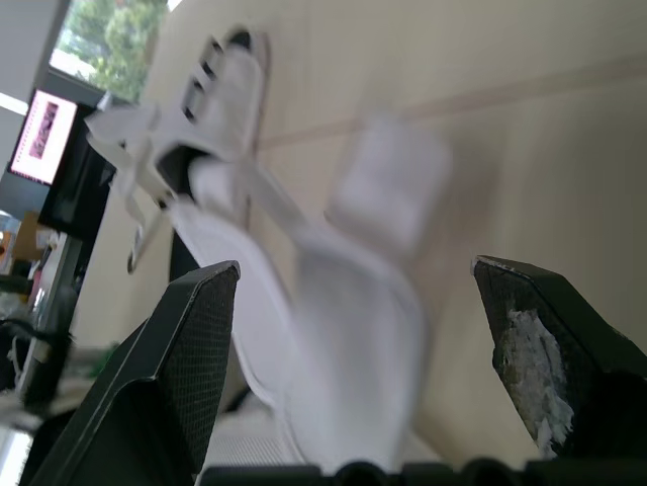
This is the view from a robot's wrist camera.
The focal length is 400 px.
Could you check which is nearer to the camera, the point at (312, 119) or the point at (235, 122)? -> Between the point at (235, 122) and the point at (312, 119), the nearer to the camera turns out to be the point at (312, 119).
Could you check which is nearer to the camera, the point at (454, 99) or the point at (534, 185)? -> Between the point at (534, 185) and the point at (454, 99), the nearer to the camera turns out to be the point at (534, 185).
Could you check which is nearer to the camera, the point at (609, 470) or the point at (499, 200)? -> Between the point at (499, 200) and the point at (609, 470), the nearer to the camera turns out to be the point at (609, 470).
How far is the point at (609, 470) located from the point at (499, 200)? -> The estimated distance from the point at (499, 200) to the point at (609, 470) is 11.3 cm.
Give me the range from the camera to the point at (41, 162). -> The point at (41, 162) appears at a camera distance of 130.1 cm.
